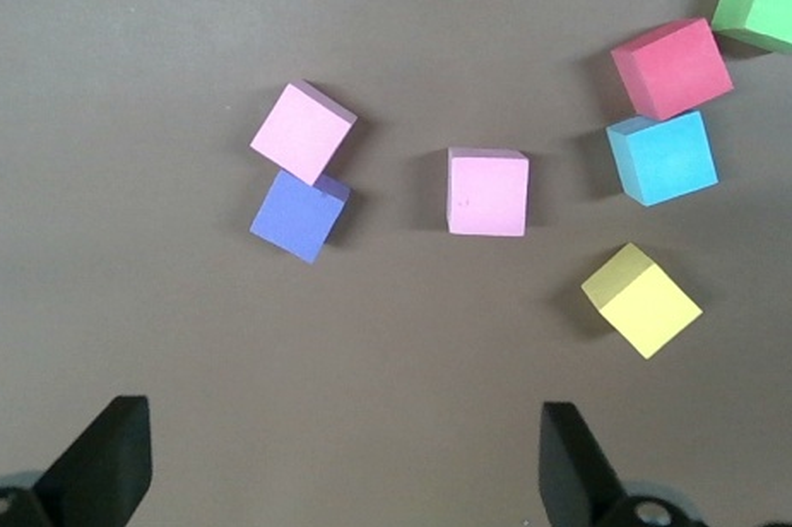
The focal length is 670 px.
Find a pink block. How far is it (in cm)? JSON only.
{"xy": [674, 71], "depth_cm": 50.5}
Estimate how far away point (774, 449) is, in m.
0.626
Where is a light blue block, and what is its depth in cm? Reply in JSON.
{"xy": [662, 156], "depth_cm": 51.9}
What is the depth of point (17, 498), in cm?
10.7
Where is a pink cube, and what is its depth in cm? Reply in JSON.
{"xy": [488, 178], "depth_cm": 52.6}
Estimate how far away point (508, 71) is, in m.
0.569
